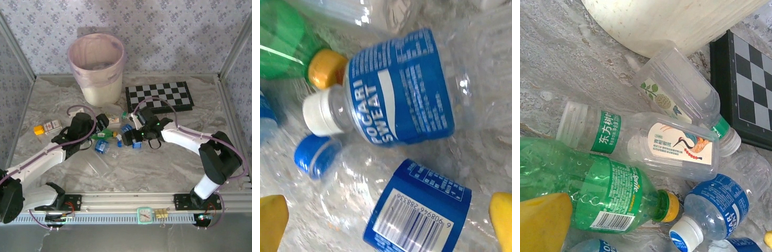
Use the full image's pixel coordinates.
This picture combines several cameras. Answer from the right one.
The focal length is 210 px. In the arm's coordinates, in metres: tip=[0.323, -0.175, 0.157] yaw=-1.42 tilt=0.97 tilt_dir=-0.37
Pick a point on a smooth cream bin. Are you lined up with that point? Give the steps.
Smooth cream bin: pixel (657, 21)
Spot straight below the gripper: (610, 202)
Gap right in the picture ≈ 0.029 m
Gap up in the picture ≈ 0.183 m
Picture right, in the arm's axes = (cos(yaw), sin(yaw)) = (cos(-1.42), sin(-1.42)) = (0.150, -0.989)
Picture up, in the arm's axes = (-sin(yaw), cos(yaw)) = (0.989, 0.150)
Move = gap right * picture right + gap up * picture up = 0.029 * (0.150, -0.989) + 0.183 * (0.989, 0.150) = (0.185, -0.001) m
New position = tip + move = (0.323, -0.175) + (0.185, -0.001) = (0.508, -0.176) m
Length of the move = sqrt(0.185^2 + (-0.001)^2) = 0.185 m
Lined up (within 0.02 m)? 0.185 >= 0.02, so no
